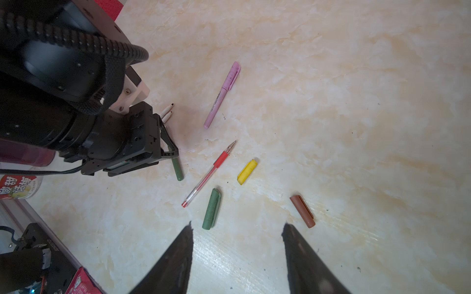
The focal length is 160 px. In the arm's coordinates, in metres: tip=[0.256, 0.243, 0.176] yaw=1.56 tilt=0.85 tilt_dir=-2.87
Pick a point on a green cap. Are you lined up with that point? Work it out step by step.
Green cap: at (211, 208)
Spot straight below the gripper: (270, 214)
Offset right in the picture ≈ -0.090 m
Offset up in the picture ≈ 0.008 m
Picture right, in the arm's axes = (cos(yaw), sin(yaw)) = (cos(1.56), sin(1.56)) = (0.011, 1.000)
Picture up, in the arm's axes = (-sin(yaw), cos(yaw)) = (-1.000, 0.011)
Move = offset right × picture right + offset up × picture up = -0.090 × (0.011, 1.000) + 0.008 × (-1.000, 0.011) = (-0.009, -0.090) m
Goal = tip + move = (0.256, 0.243) + (-0.009, -0.090) = (0.247, 0.153) m
Distance to move = √((-0.009)² + (-0.090)²) = 0.090 m
Lined up (within 0.02 m)? 0.090 ≥ 0.02, so no
